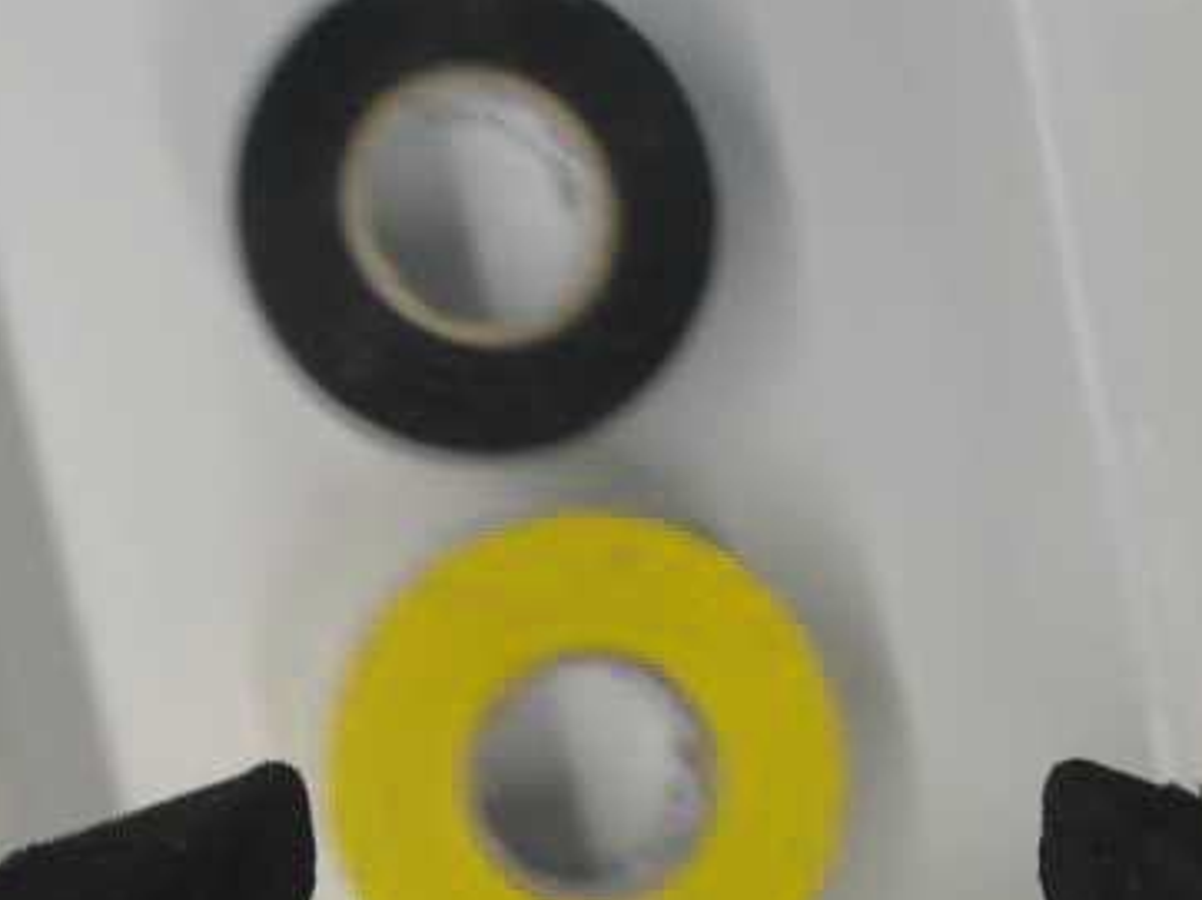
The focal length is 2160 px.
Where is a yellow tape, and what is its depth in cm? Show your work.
Pixel: (589, 772)
Edges: (330, 775), (841, 775)
Apparent size = 841 - 330 = 511 px
Real size ≈ 7.2 cm
Depth = focal length * real size / apparent size = 2160 * 7.2 / 511 = 30.4 cm
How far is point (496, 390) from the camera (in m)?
0.296
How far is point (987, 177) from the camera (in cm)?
33.0
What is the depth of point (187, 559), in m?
0.307
